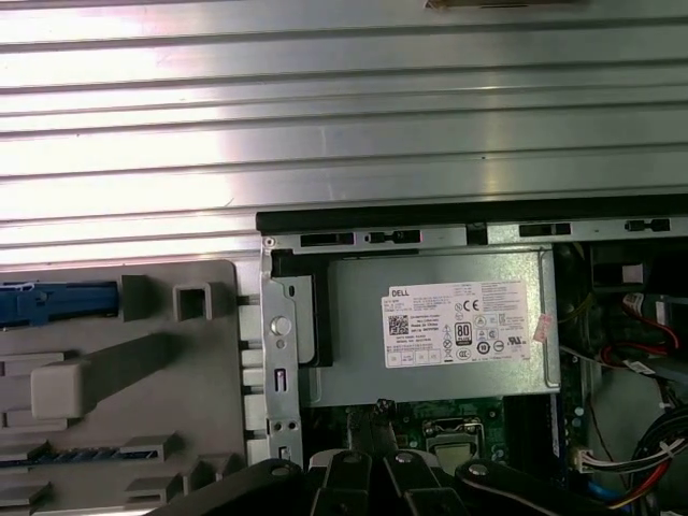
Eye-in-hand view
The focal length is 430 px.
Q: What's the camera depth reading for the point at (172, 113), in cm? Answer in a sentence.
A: The picture puts the point at (172, 113) at a depth of 38.0 centimetres.
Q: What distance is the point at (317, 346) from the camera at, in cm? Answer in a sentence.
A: The point at (317, 346) lies at roughly 21.1 centimetres from the camera.
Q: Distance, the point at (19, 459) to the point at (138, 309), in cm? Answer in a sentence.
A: Between the point at (19, 459) and the point at (138, 309), the distance is 15.0 centimetres.
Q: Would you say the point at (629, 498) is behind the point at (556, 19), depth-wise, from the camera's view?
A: no
